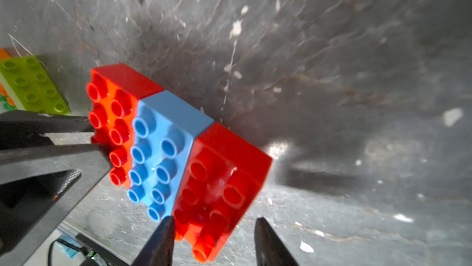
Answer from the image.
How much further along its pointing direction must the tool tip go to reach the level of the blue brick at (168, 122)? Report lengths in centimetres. 1.1 cm
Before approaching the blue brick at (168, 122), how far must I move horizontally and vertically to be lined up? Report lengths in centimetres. left: 2.3 cm and up: 5.1 cm
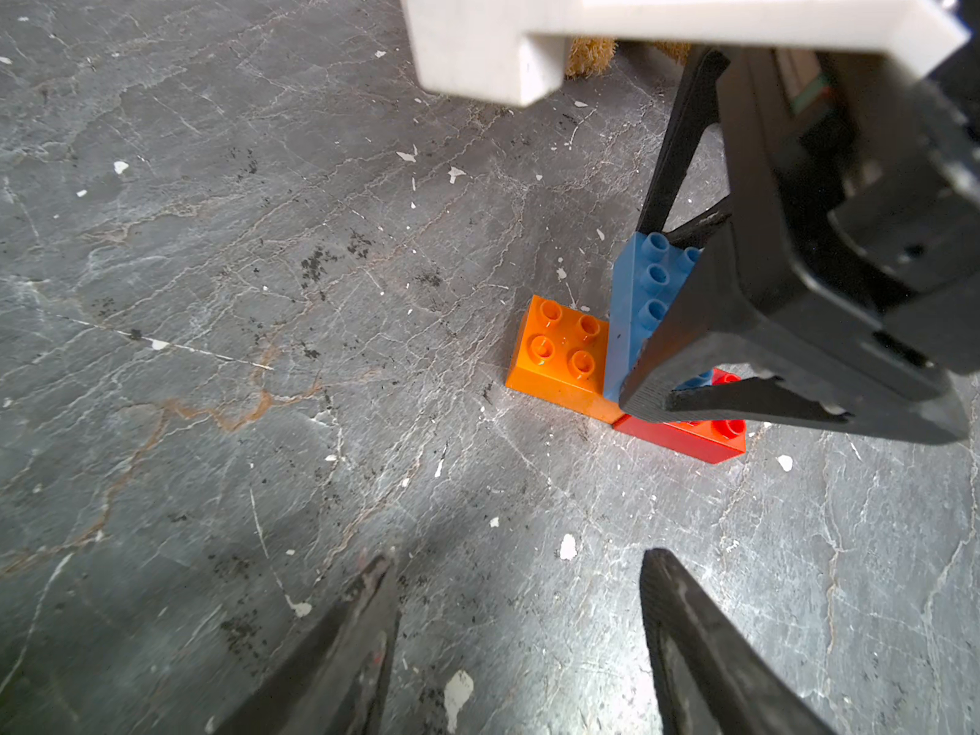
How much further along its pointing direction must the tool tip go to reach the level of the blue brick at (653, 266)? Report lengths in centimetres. 9.1 cm
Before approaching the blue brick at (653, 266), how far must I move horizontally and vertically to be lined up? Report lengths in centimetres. right: 4.9 cm and up: 4.4 cm
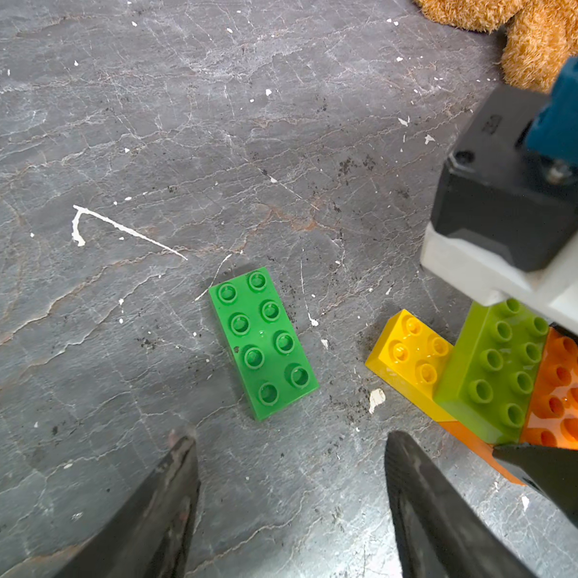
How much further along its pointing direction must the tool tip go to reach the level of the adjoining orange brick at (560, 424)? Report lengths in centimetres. 4.3 cm
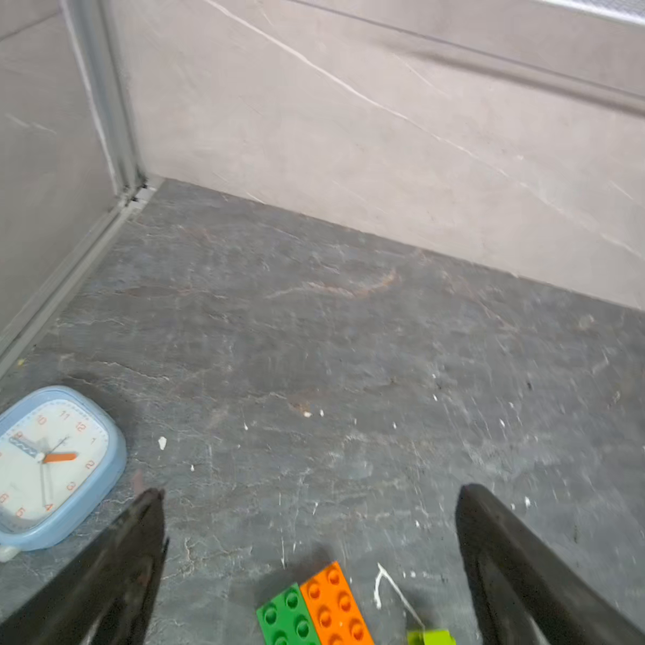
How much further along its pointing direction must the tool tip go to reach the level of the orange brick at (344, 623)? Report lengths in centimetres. 6.6 cm
